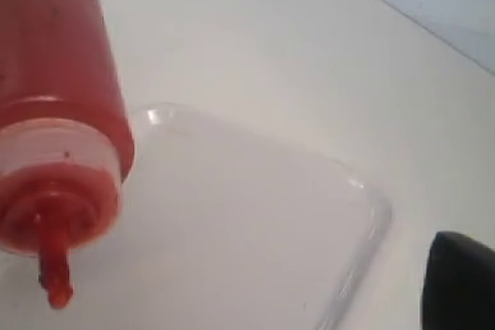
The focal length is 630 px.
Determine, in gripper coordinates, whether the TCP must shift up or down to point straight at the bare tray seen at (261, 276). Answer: down
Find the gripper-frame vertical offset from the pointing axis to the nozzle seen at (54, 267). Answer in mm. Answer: 21 mm down
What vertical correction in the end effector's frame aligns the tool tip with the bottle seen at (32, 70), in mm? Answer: 22 mm up
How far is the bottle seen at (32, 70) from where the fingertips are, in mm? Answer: 110 mm
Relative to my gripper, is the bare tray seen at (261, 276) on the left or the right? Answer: right
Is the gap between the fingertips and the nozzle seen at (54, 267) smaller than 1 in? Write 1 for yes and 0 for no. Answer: 0
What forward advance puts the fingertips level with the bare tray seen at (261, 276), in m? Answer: 0.191 m
